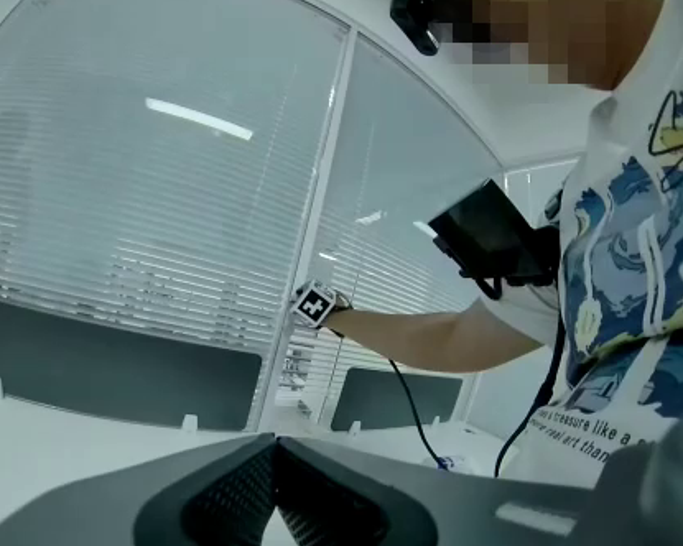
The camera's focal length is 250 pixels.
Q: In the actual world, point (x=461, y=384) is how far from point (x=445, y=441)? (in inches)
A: 13.9 in.
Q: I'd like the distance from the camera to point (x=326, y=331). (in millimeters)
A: 747 mm.
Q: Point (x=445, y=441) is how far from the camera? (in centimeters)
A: 89.7 cm.
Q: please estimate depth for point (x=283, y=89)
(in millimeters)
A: 718 mm.
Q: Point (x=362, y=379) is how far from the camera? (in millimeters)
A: 800 mm.
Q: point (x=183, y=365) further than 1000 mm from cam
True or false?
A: False.
